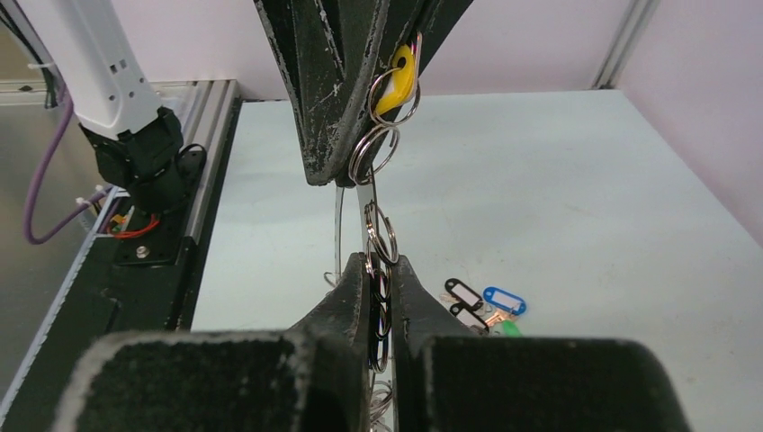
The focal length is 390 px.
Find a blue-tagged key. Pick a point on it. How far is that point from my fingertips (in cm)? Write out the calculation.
Where the fingertips would meet: pixel (383, 262), depth ≈ 14.9 cm
Blue-tagged key: pixel (499, 297), depth ≈ 43.9 cm
Forward = object depth - fingertip depth = 43.9 - 14.9 = 29.0 cm
Right of the fingertips ≈ 13.1 cm
Down from the fingertips ≈ 7.4 cm
Distance = √(forward² + right² + down²) = √(29.0² + 13.1² + 7.4²) = 32.7 cm
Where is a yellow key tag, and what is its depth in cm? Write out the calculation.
Position in the image: (399, 92)
Edge pixels: (391, 109), (411, 52)
Size in the image = √((411 - 391)² + (109 - 52)²) = 60 px
True size ≈ 1.7 cm
Distance = focal length × true size / size in the image = 390 × 1.7 / 60 = 11.1 cm
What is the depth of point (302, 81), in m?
0.13
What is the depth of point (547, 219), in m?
0.52
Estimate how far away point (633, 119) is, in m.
0.67
